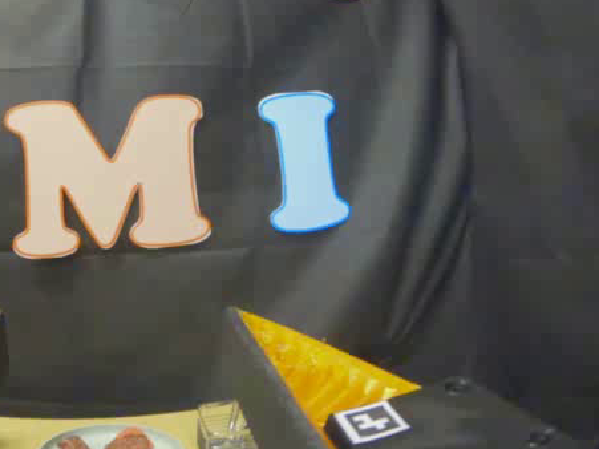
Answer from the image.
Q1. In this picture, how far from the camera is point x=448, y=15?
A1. 98 centimetres

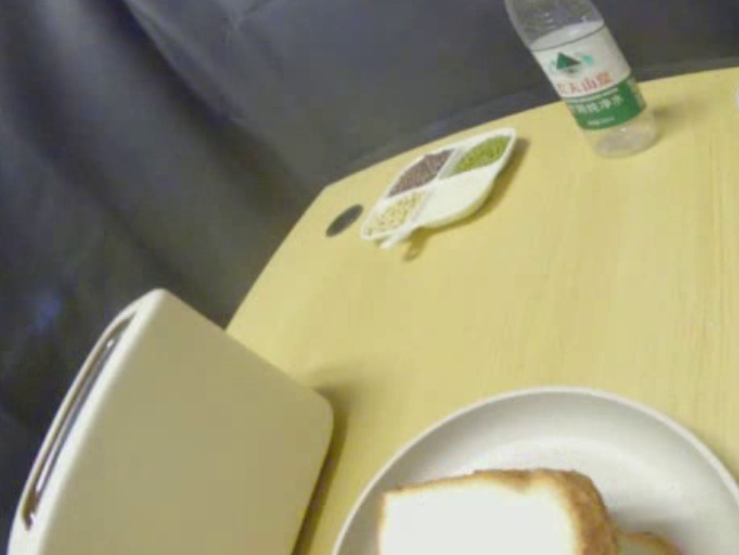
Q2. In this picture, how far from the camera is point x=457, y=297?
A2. 38 centimetres

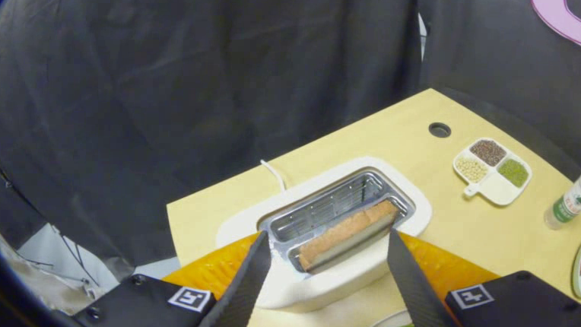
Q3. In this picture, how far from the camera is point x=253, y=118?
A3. 71 centimetres

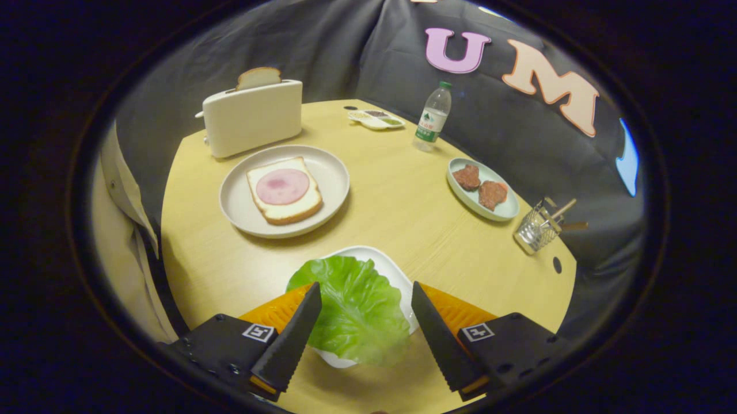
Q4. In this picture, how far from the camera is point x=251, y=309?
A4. 16 centimetres

